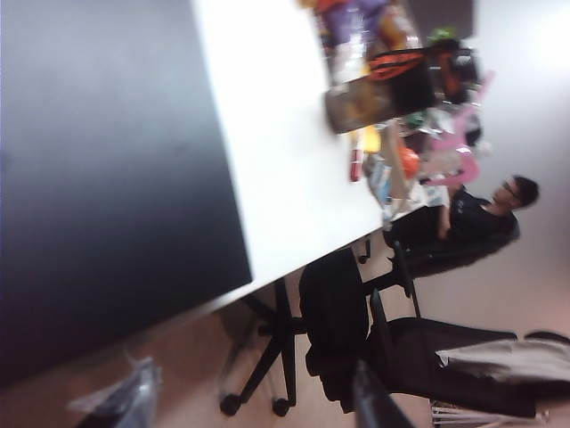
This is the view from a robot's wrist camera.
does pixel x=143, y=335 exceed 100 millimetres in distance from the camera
Yes
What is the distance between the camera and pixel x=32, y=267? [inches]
5.7 inches
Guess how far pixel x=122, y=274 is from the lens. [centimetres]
17.9 centimetres
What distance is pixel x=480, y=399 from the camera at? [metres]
1.276 metres
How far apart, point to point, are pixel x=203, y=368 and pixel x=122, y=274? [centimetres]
130.9 centimetres
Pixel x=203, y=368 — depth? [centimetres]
137.1 centimetres
